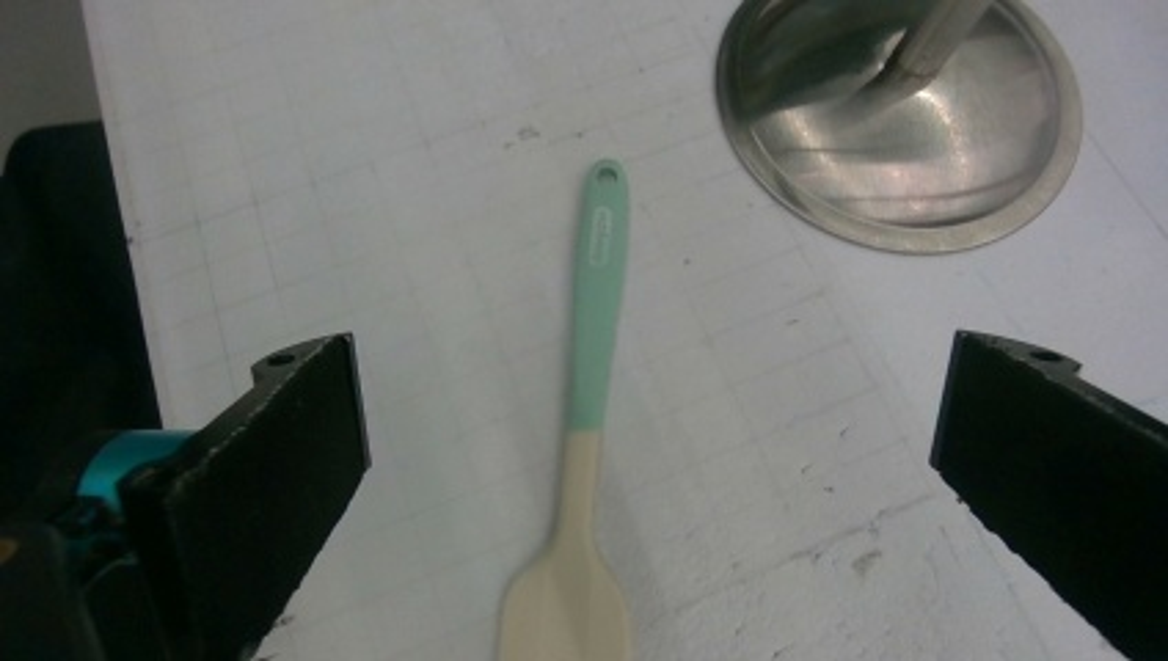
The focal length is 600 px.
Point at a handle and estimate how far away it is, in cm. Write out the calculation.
Location: (601, 240)
Opposite edges: (587, 427), (609, 160)
Size in the image = √((609 − 587)² + (427 − 160)²) = 268 px
True size ≈ 10.5 cm
Depth = focal length × true size / size in the image = 600 × 10.5 / 268 = 23.5 cm
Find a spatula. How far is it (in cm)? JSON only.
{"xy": [566, 612], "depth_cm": 19.2}
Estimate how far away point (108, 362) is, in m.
0.337
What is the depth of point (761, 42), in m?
0.250
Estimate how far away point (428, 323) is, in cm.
22.0
